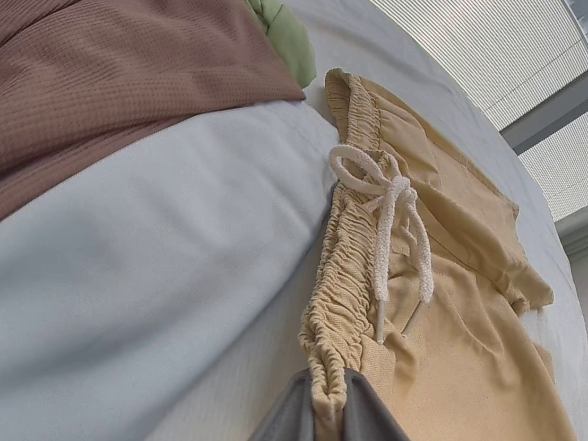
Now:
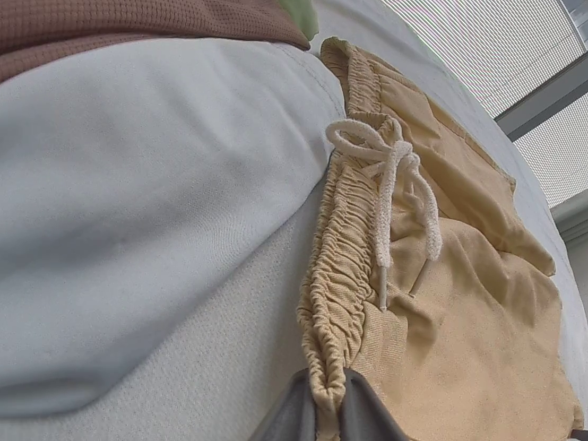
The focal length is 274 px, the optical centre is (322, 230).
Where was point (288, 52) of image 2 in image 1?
[280, 114]
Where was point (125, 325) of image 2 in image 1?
[138, 407]
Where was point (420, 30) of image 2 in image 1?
[427, 42]
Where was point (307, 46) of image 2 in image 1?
[302, 97]
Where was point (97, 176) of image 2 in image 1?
[102, 297]
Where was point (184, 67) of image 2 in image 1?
[170, 167]
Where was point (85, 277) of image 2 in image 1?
[102, 375]
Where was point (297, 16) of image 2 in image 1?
[293, 64]
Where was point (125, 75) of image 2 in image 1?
[113, 196]
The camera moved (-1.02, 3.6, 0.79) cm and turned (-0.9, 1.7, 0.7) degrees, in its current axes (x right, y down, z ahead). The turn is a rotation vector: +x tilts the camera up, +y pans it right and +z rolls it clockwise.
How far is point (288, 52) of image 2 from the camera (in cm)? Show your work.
Same point in image 1: (280, 114)
Lens distortion: too large to triangulate
Estimated depth ≈ 15.0 cm
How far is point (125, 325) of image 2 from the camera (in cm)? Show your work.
Same point in image 1: (138, 407)
Lens distortion: too large to triangulate
Estimated depth ≈ 6.8 cm
